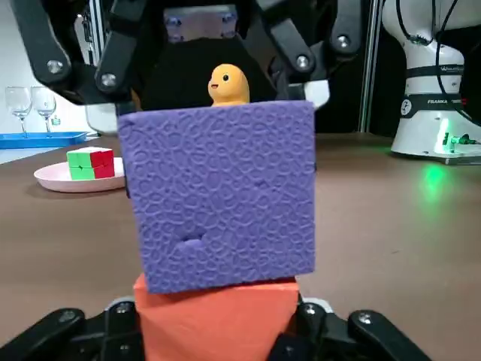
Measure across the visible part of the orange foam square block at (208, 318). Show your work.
Real size ~ 5.1 cm
Opposite edges: (140, 317), (288, 321)
Apparent size = sqrt((288 - 140)**2 + (321 - 317)**2) = 148 px
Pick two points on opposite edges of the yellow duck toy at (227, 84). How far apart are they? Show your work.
Real size ~ 11.4 cm
Opposite edges: (208, 86), (247, 83)
Apparent size = sqrt((247 - 208)**2 + (86 - 83)**2) = 39 px
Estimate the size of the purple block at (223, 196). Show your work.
Real size ~ 5.4 cm
Opposite edges: (133, 204), (313, 189)
Apparent size = sqrt((313 - 133)**2 + (204 - 189)**2) = 181 px
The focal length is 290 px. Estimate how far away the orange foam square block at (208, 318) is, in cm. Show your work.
Distance from the camera = focal length * real size / apparent size = 290 * 5.1 / 148 = 10.0 cm
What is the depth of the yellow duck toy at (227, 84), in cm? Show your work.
Distance from the camera = focal length * real size / apparent size = 290 * 11.4 / 39 = 84.8 cm
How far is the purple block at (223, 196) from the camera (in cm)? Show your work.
Distance from the camera = focal length * real size / apparent size = 290 * 5.4 / 181 = 8.7 cm
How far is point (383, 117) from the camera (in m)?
1.237
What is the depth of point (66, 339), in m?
0.095
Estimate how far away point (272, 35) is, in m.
0.111
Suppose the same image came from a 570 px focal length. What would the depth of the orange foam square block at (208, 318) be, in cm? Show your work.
Distance from the camera = focal length * real size / apparent size = 570 * 5.1 / 148 = 19.6 cm
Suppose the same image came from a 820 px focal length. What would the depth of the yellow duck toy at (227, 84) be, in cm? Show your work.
Distance from the camera = focal length * real size / apparent size = 820 * 11.4 / 39 = 239.7 cm
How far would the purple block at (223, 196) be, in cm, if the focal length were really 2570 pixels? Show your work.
Distance from the camera = focal length * real size / apparent size = 2570 * 5.4 / 181 = 76.7 cm
